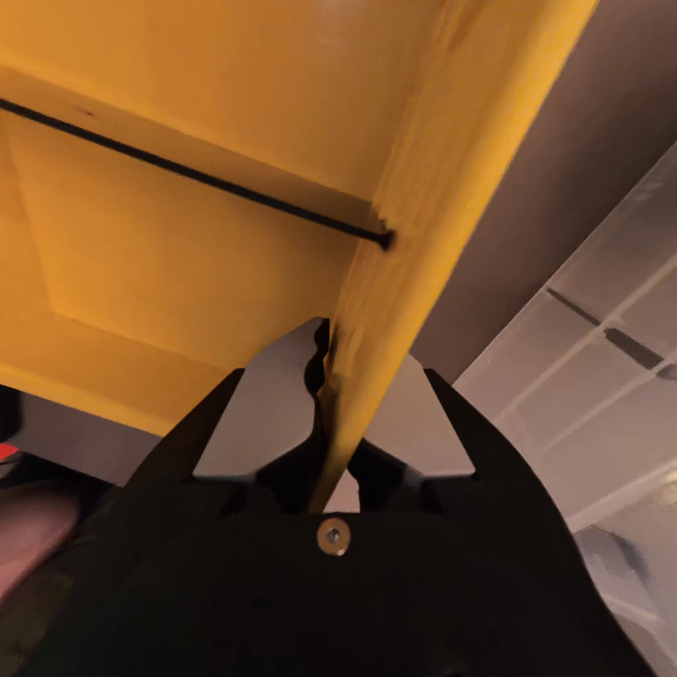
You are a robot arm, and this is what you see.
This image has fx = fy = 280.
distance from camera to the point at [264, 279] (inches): 6
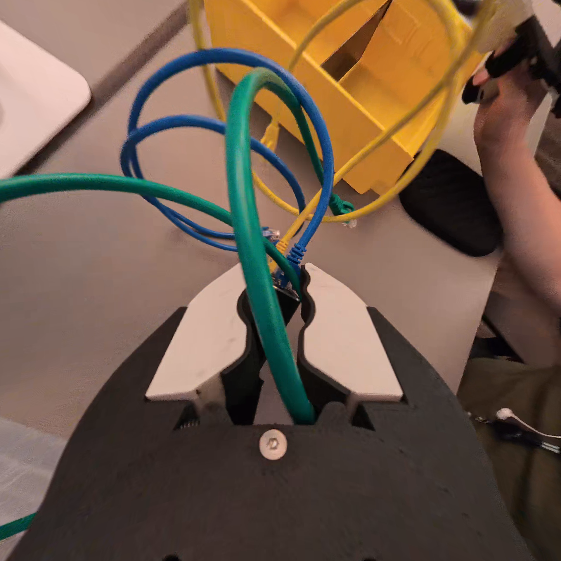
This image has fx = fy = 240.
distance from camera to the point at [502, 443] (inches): 13
